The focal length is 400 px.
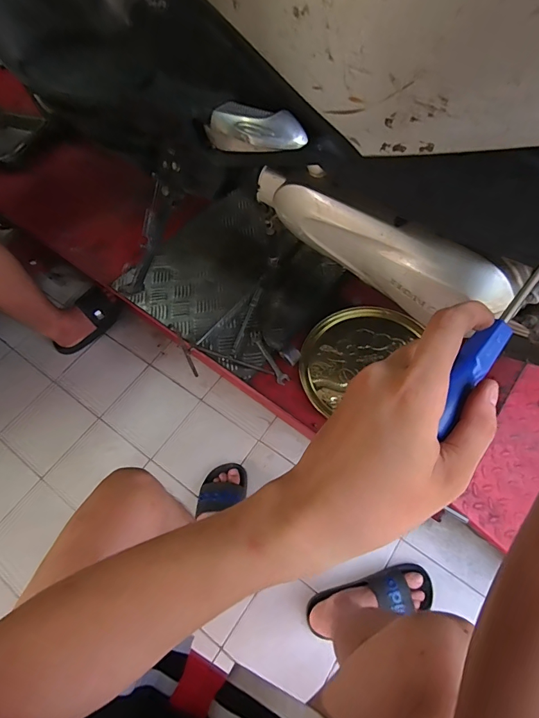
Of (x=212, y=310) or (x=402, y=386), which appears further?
(x=212, y=310)

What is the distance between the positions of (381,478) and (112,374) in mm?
1096

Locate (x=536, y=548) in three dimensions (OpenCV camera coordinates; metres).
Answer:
(0.189, 0.134, 0.283)

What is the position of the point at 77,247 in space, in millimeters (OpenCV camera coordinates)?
(-458, -266, 956)

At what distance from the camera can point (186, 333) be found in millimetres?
817

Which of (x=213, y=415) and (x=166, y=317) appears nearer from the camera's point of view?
(x=166, y=317)

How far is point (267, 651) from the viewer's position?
0.81 meters

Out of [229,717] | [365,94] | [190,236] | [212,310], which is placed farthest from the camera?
[190,236]

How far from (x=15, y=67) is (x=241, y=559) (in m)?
1.02

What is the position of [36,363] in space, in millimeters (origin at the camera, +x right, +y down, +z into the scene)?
(-690, 14, 1187)

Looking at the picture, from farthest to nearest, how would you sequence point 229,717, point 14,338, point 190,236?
point 14,338, point 190,236, point 229,717

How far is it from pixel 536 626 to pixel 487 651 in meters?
0.04

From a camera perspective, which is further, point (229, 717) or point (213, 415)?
point (213, 415)

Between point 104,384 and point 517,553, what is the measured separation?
1.07 m

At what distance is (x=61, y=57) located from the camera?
2.688 ft

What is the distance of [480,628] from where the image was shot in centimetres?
30.4

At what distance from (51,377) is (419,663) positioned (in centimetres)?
112.9

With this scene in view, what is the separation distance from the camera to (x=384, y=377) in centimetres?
20.3

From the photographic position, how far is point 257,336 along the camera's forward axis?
0.79 metres

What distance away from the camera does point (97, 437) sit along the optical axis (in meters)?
1.06

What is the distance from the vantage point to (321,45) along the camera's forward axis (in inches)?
12.20

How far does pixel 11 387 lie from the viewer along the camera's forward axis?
1165mm

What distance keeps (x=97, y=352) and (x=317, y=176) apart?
3.007 feet
